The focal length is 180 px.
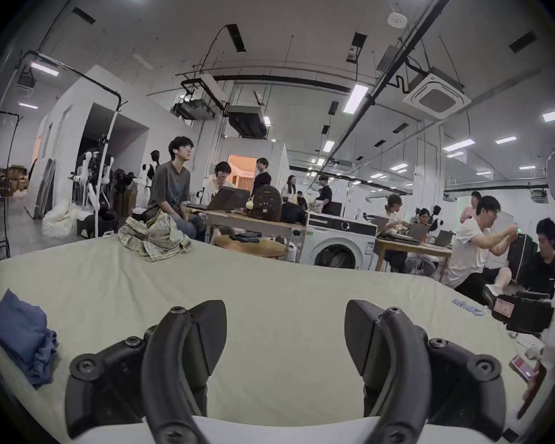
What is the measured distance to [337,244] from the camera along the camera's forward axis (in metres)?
1.349

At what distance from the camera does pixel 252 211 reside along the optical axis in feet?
4.480

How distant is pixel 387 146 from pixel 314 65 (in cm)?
595.9

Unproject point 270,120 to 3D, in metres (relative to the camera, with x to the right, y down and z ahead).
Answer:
(-0.316, -4.352, 6.930)

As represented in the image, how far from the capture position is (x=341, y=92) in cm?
491.7

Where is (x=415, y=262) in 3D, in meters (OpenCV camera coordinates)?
(1.974, 0.587, 2.038)

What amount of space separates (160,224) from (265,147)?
6.069m

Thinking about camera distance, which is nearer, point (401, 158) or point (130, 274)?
point (130, 274)

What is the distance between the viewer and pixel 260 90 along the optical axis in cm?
540.9

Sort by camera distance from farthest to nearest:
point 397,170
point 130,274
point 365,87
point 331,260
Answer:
1. point 397,170
2. point 365,87
3. point 331,260
4. point 130,274

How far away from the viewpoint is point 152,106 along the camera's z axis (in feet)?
10.949

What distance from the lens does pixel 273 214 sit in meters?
1.360

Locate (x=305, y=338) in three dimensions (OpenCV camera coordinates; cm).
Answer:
(6.3, 27.3, 36.2)

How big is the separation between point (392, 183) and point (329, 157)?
10.667 feet

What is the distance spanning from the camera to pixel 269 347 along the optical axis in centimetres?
32.0

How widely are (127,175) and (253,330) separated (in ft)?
15.048

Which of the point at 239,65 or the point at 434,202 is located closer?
the point at 239,65

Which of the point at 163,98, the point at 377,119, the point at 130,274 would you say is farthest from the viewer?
the point at 377,119

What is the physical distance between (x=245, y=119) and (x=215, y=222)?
14.817 feet

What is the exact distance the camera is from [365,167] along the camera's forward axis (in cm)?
768.9

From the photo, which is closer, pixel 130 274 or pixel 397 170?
pixel 130 274

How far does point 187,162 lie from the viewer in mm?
5377

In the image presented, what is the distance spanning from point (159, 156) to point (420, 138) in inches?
328.58
